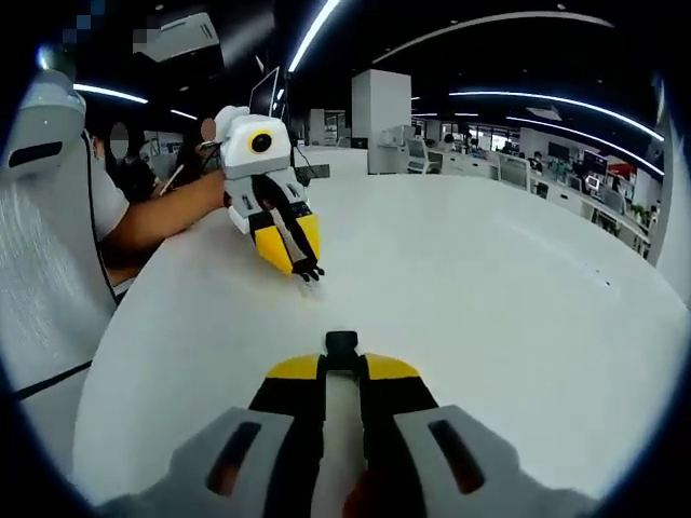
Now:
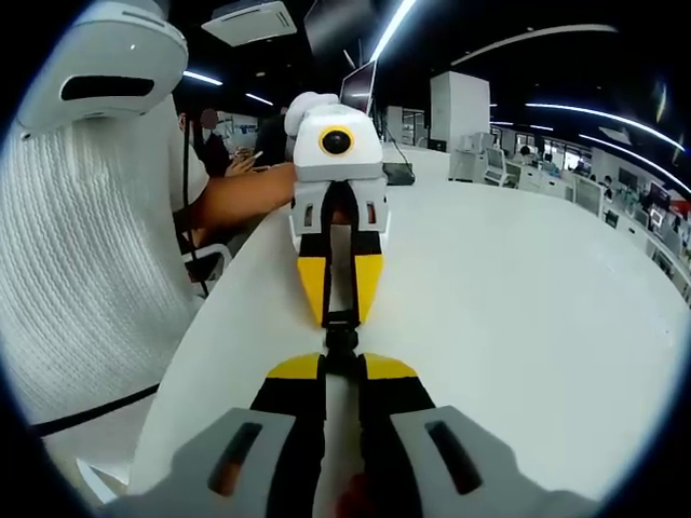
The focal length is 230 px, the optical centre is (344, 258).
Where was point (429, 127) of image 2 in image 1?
[350, 126]
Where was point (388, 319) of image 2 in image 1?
[234, 311]
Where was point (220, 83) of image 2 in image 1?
[146, 101]
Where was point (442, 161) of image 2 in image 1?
[359, 158]
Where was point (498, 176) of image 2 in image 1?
[420, 165]
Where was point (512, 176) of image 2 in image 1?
[434, 163]
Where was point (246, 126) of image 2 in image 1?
[172, 144]
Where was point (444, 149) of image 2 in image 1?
[365, 146]
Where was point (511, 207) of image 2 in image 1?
[409, 191]
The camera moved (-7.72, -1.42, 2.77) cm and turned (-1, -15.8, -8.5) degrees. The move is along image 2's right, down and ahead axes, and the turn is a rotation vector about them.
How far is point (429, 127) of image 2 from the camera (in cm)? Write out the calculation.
In image 1: (350, 126)
Lens distortion: too large to triangulate
Depth by eye: about 461.2 cm
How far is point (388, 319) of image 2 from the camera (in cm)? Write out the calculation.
In image 1: (234, 311)
Lens distortion: too large to triangulate
Depth by eye: about 16.0 cm
